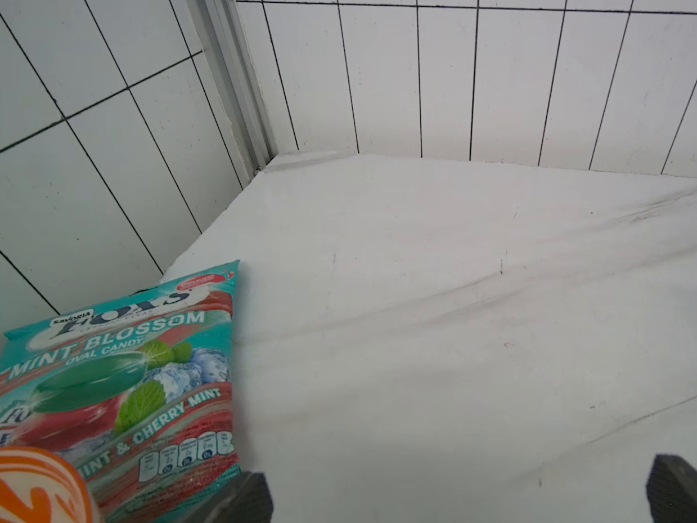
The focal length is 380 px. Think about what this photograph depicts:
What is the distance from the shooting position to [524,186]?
33.7cm

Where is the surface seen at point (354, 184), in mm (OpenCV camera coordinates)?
(10, -70, 382)

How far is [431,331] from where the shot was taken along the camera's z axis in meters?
0.24

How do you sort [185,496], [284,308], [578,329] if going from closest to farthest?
[185,496]
[578,329]
[284,308]

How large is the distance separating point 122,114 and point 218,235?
11.7 centimetres

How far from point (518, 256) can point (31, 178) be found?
338 mm

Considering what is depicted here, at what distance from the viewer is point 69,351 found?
0.862 ft

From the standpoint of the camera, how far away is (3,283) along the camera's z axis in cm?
29.6

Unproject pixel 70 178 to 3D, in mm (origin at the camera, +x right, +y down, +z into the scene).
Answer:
(-193, -56, 330)

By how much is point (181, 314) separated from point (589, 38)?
39.3cm

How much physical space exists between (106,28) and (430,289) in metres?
0.31

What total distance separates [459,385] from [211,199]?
1.135ft

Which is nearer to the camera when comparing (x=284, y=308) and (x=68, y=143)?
(x=284, y=308)

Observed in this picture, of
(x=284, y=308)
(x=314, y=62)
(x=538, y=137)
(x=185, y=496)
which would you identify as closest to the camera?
(x=185, y=496)

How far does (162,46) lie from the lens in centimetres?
39.2

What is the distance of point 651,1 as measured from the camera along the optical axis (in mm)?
279

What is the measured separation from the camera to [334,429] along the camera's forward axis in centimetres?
20.5

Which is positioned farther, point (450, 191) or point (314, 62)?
point (314, 62)

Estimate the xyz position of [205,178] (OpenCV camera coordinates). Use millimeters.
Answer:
(-143, -81, 445)

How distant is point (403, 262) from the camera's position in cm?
28.8

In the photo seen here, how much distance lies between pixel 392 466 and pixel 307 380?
69mm

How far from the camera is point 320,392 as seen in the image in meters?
0.22
